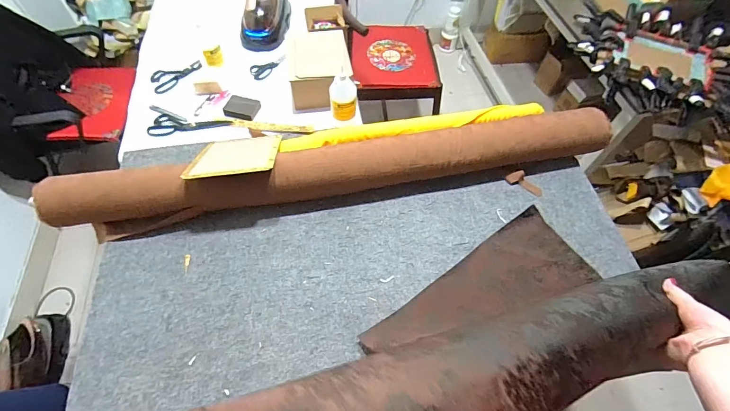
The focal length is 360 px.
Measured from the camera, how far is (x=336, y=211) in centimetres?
95.0

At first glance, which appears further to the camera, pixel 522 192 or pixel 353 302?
pixel 522 192

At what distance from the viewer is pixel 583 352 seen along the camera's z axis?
0.339 meters

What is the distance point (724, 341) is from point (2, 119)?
1997 millimetres

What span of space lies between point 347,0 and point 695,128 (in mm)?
1423

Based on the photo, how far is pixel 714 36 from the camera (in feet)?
3.917

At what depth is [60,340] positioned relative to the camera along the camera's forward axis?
1424 mm

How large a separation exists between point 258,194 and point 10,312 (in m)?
1.266

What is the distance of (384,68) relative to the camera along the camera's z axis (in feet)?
5.307

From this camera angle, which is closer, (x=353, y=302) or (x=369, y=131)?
(x=353, y=302)

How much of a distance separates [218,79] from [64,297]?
3.878 ft

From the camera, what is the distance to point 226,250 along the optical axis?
2.894 ft

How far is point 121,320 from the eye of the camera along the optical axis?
31.11 inches

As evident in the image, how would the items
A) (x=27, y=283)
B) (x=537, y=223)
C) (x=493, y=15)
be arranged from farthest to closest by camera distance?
(x=493, y=15) > (x=27, y=283) > (x=537, y=223)

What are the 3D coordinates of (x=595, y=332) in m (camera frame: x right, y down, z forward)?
(0.232, 0.127, 0.366)

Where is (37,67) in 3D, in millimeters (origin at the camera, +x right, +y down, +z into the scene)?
(-1253, -528, 1390)

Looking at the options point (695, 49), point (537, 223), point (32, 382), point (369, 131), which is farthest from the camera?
point (32, 382)

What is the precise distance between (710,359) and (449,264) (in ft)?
1.669

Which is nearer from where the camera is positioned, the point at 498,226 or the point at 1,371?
the point at 498,226

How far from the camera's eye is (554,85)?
2.033m

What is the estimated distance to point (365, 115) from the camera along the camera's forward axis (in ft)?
6.738

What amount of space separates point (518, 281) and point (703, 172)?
93.6 centimetres

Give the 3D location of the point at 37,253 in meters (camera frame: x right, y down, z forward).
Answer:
(-1.357, 0.199, 1.504)
